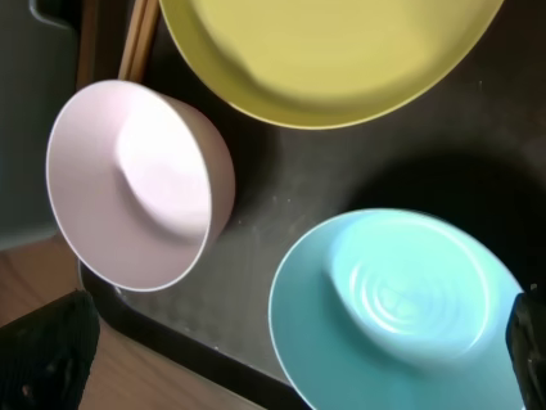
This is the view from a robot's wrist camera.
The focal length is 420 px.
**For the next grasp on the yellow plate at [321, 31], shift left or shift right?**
Right, no doubt.

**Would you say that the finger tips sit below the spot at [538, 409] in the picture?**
No.

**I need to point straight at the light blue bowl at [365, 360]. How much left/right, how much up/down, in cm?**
Just 3.8 cm to the right and 12.0 cm down.

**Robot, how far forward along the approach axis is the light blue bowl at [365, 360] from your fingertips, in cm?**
9.9 cm along the approach axis.

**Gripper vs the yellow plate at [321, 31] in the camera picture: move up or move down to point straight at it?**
Up, in its own frame.

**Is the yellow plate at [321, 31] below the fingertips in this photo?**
No.

